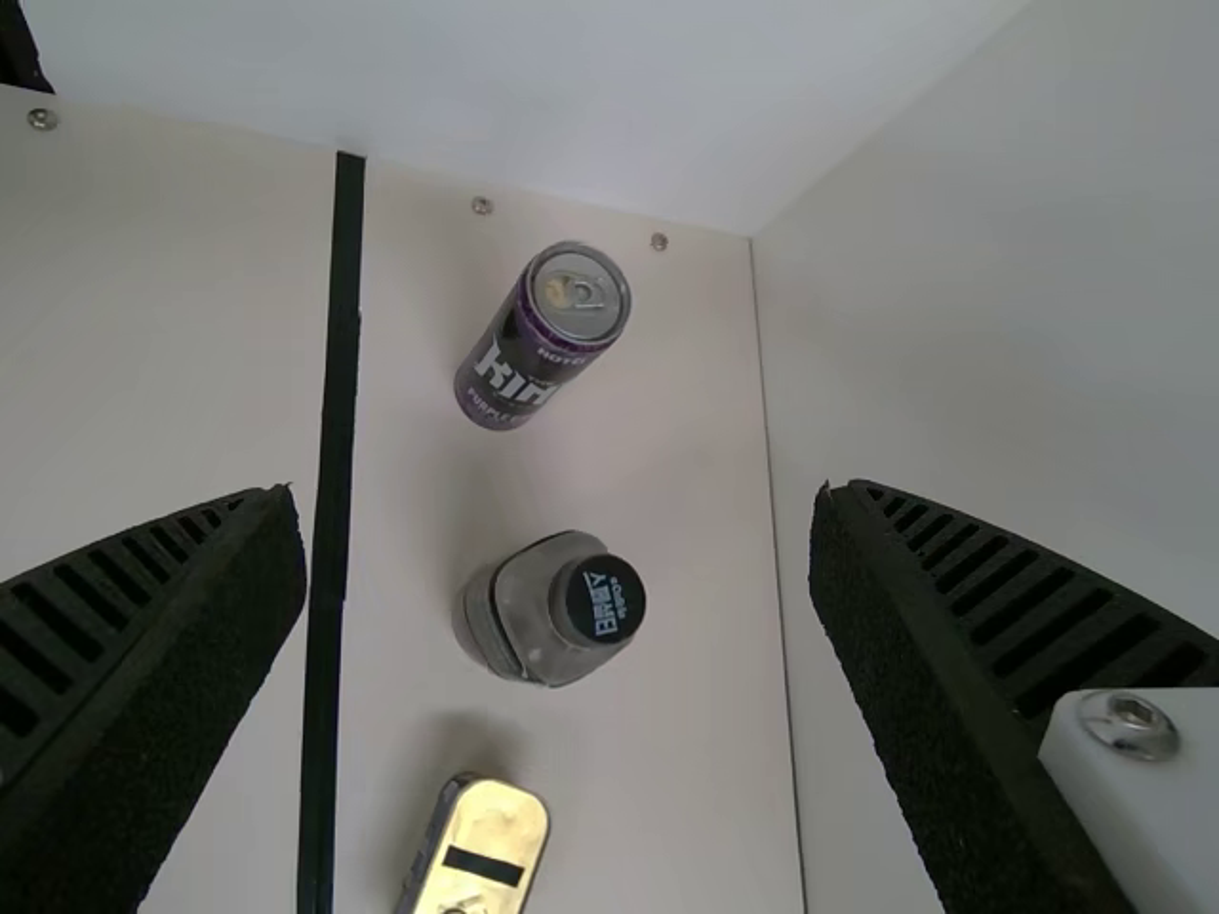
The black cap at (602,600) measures 0.04 m across.
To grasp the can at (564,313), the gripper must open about 0.05 m.
